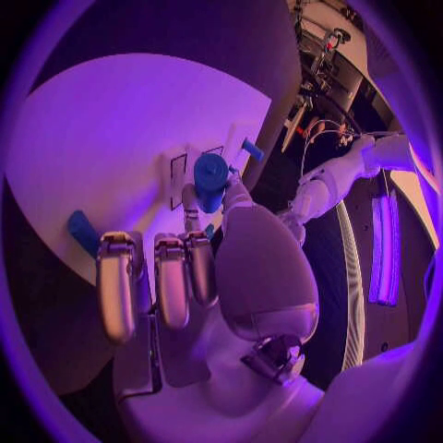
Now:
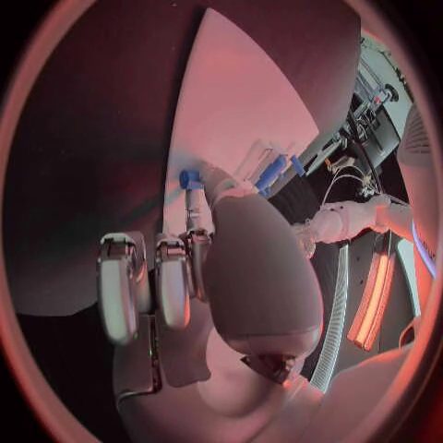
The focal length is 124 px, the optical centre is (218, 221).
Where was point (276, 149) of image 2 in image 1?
[195, 149]
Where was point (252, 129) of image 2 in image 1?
[134, 152]
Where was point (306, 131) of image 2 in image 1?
[248, 103]
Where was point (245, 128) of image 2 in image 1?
[119, 160]
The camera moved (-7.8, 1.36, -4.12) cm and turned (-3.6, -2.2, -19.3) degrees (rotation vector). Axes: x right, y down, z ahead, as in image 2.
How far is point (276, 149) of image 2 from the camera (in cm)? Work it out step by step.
In image 1: (195, 149)
Lens distortion: too large to triangulate
Depth ≈ 15.1 cm
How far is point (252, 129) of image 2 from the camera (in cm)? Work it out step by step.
In image 1: (134, 152)
Lens distortion: too large to triangulate
Depth ≈ 11.5 cm
